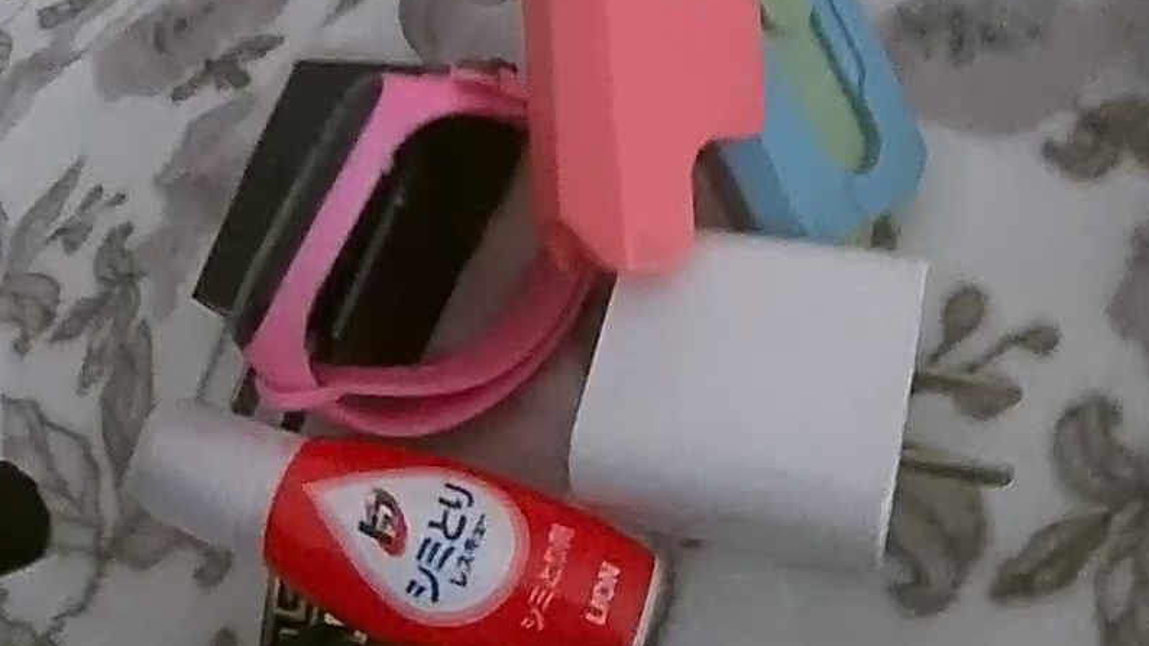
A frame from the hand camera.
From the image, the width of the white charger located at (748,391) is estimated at 41mm.
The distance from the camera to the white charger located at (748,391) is 111mm.
